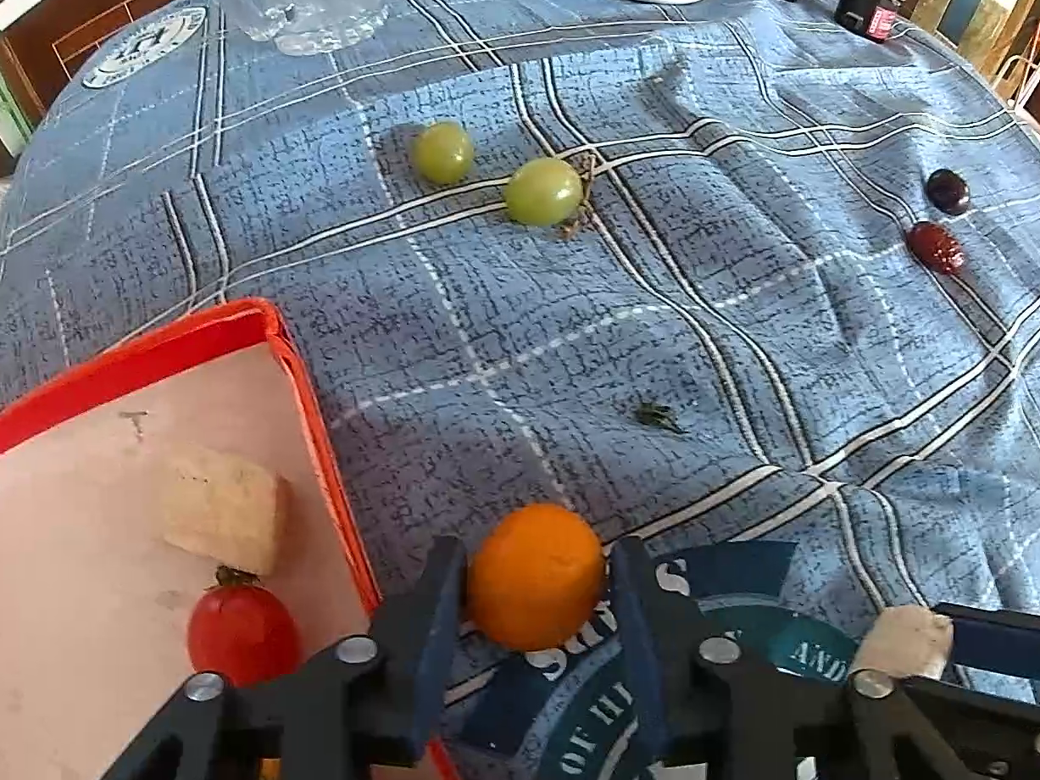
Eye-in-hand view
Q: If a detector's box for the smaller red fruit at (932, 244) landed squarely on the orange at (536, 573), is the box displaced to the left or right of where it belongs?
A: Left.
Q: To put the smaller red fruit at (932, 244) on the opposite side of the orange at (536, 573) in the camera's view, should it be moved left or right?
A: Left.
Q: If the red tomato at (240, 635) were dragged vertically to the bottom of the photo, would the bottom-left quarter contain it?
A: Yes.
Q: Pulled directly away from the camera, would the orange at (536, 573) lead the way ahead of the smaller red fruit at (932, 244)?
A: No.
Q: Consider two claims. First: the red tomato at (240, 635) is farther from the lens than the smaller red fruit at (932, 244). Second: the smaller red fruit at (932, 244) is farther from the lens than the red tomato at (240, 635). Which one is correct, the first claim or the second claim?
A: The second claim.
